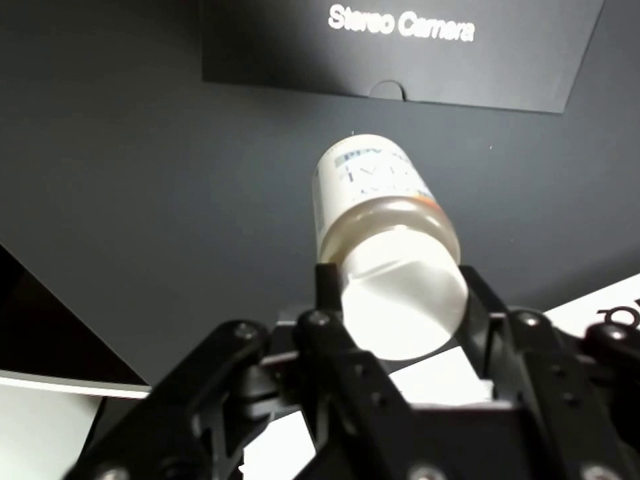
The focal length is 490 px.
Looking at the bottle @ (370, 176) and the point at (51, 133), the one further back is the point at (51, 133).
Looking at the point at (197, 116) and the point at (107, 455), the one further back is the point at (197, 116).
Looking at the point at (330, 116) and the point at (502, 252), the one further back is the point at (502, 252).
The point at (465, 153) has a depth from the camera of 40 cm.
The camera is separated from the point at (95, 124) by 36 cm.
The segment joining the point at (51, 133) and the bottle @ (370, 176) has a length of 29 cm.
